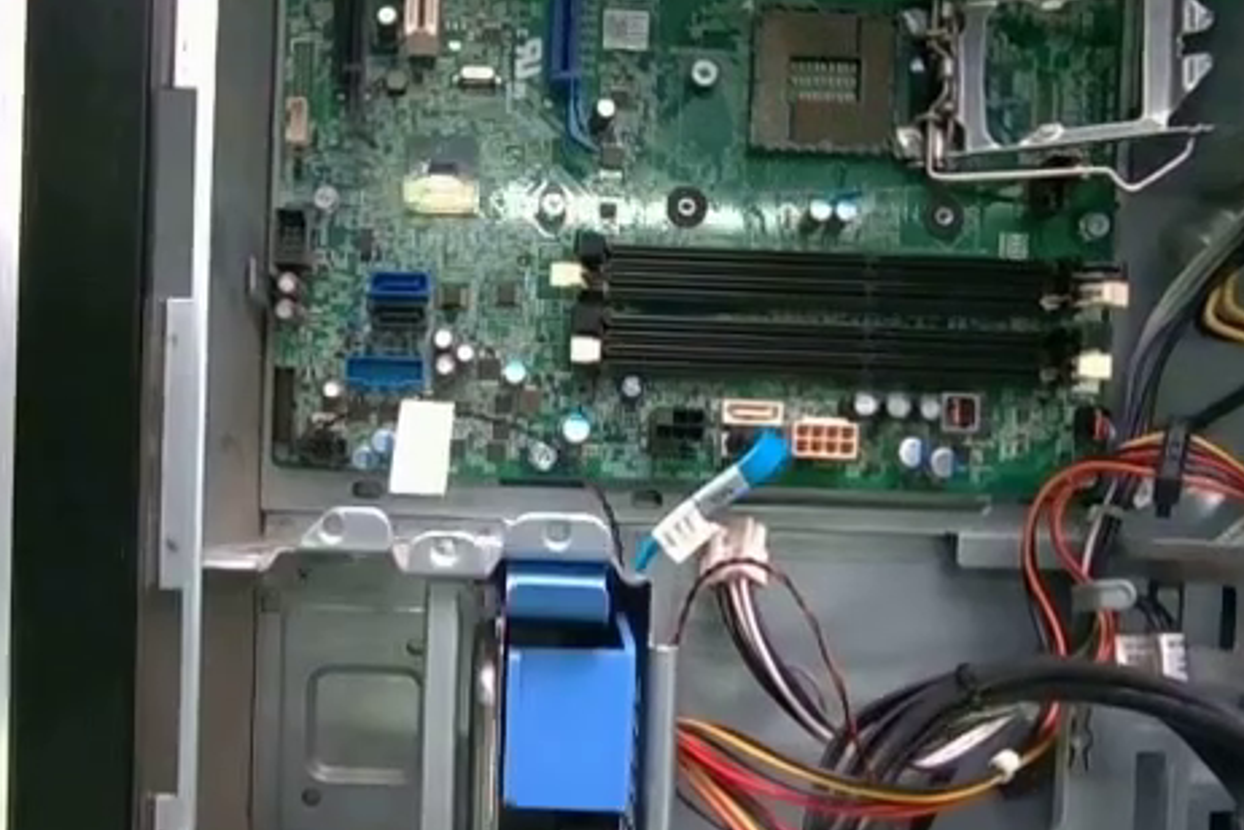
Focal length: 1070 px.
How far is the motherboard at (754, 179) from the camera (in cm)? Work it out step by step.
Real size ≈ 24.3 cm
Edges: (278, 165), (1115, 191)
Size in pixels = sqrt((1115 - 278)^2 + (191 - 165)^2) = 837 px
Depth = focal length * real size / size in pixels = 1070 * 24.3 / 837 = 31.1 cm
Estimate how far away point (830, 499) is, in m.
0.32
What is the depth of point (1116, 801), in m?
0.27
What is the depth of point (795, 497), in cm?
31.9
